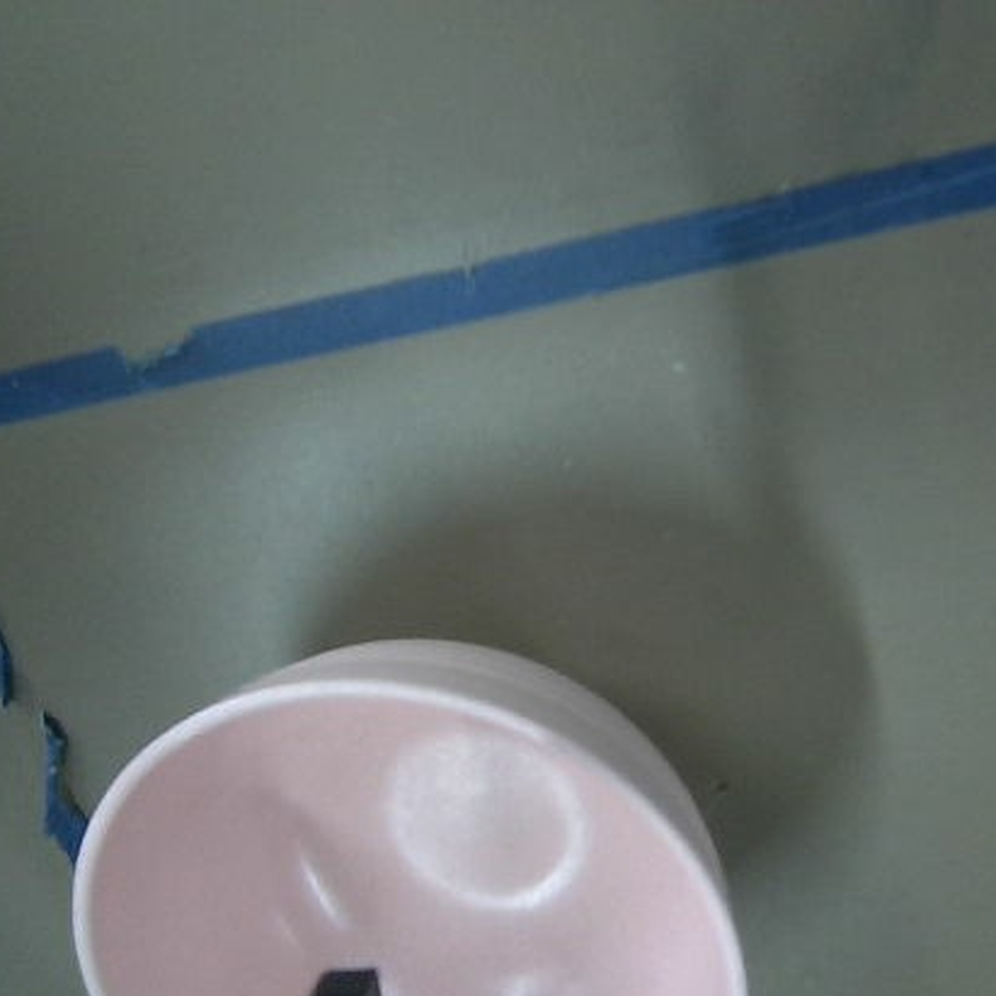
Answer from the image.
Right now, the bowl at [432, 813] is 104 mm from the gripper tips.
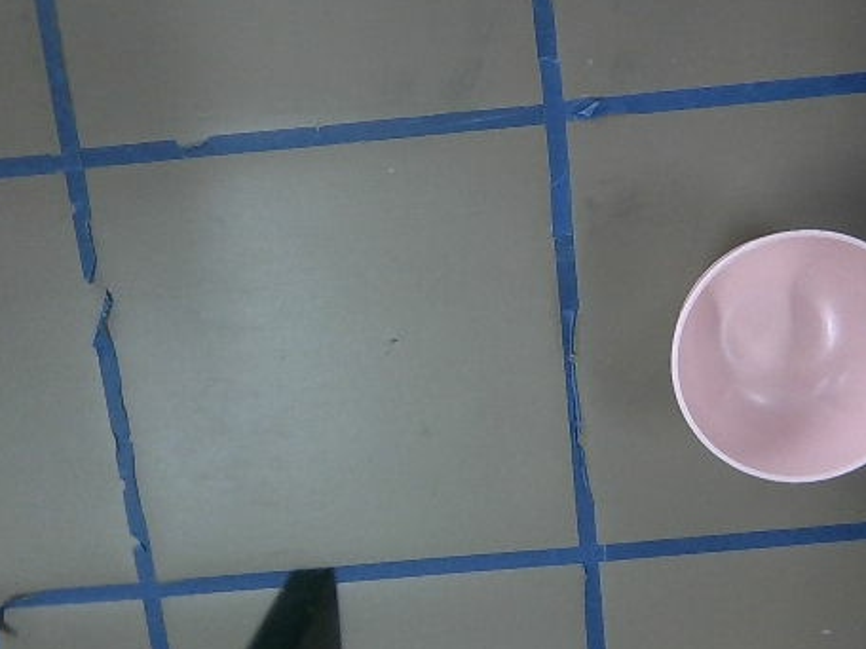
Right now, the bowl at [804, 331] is 321 mm from the gripper tips.
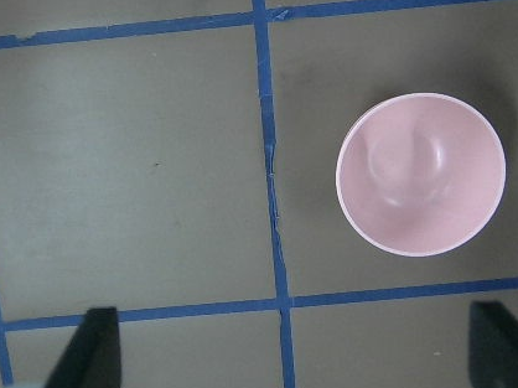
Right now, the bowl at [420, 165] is 324 mm from the gripper tips.
